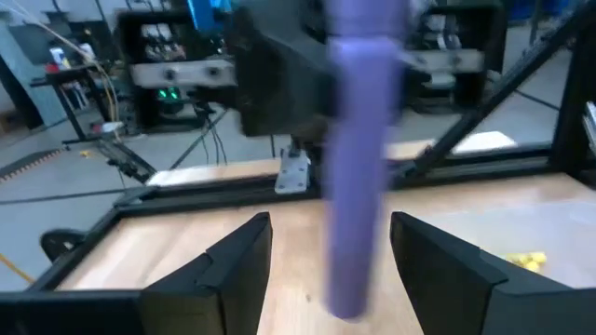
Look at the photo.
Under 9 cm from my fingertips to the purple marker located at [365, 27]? yes
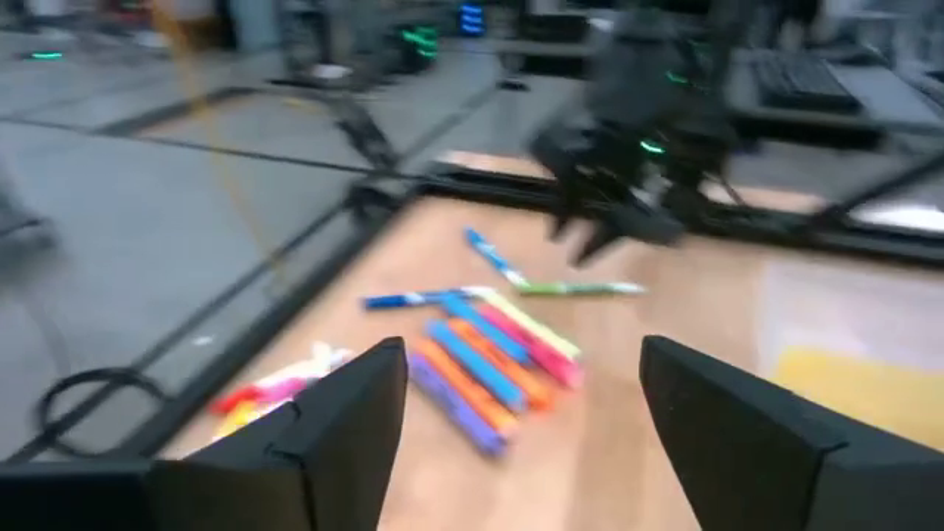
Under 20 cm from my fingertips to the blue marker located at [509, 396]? no
